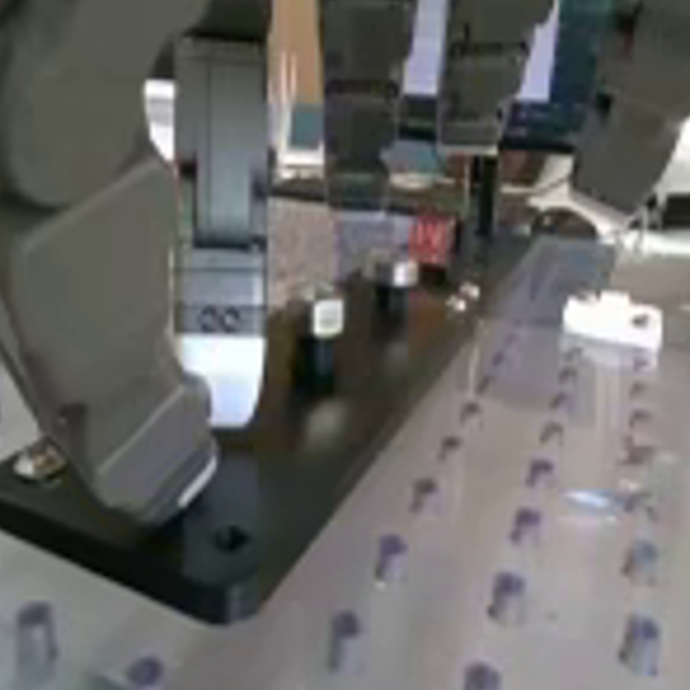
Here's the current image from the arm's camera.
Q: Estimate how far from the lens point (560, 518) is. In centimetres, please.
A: About 14.9 centimetres
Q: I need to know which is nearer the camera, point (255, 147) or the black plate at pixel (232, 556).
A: The black plate at pixel (232, 556)
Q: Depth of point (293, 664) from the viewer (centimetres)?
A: About 10.6 centimetres
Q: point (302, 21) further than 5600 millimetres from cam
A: Nope
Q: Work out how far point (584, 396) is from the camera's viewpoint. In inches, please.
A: About 8.4 inches
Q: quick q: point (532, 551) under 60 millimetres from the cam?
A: Nope
